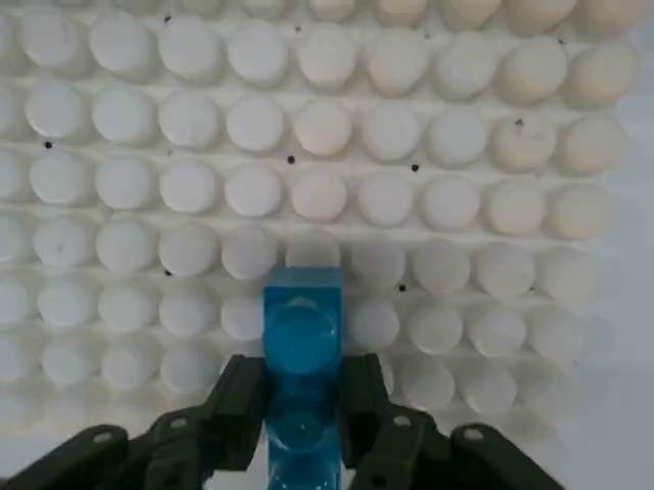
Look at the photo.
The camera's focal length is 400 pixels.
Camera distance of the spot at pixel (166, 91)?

190mm

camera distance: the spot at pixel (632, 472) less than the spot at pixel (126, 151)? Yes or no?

No

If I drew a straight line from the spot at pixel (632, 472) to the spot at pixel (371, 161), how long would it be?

239mm

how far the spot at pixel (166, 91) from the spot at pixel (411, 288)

155mm

